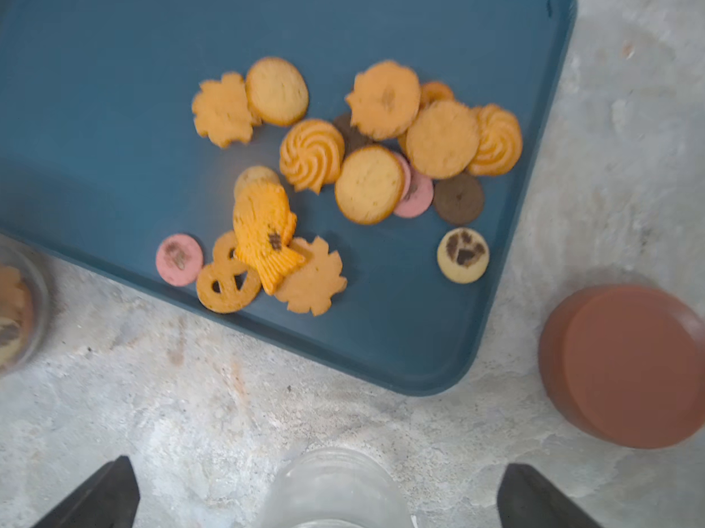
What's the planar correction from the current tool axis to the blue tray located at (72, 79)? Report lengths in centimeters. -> Shift 17 cm to the left and 8 cm up.
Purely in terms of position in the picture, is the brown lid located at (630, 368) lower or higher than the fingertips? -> In the picture, the brown lid located at (630, 368) appears higher than the fingertips.
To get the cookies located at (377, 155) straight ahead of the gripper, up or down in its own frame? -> In the gripper frame, the vertical direction toward the cookies located at (377, 155) is up.
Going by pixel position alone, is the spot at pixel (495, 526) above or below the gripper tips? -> The spot at pixel (495, 526) appears below the gripper tips in the frame.
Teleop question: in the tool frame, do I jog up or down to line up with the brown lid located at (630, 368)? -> To aim directly at the brown lid located at (630, 368), the end effector must shift, in its own frame, down.
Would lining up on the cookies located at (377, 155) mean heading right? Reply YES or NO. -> YES
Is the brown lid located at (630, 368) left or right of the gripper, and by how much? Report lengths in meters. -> Looks like 0.17 m to the right.
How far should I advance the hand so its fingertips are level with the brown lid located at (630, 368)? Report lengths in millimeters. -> Close to 97 mm.
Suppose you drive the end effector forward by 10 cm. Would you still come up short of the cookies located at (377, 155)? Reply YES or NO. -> YES
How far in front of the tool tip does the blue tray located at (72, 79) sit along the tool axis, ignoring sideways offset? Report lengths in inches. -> Looks like 9 in.
